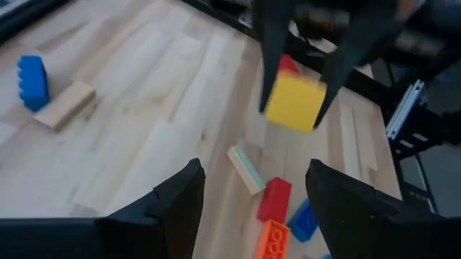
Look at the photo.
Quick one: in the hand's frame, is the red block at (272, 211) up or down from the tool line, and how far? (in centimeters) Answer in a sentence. To line the gripper up with the red block at (272, 211) in its own frame, it must move 14.9cm down.
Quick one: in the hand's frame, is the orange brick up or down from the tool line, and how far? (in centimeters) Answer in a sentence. To line the gripper up with the orange brick in its own frame, it must move 17.5cm down.
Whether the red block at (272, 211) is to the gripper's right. yes
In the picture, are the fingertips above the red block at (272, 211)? Yes.
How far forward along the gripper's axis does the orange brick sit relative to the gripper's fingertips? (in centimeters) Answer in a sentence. The remaining forward travel before the fingers are even with the orange brick is 13.4cm.
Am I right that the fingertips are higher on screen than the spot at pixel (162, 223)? Yes.
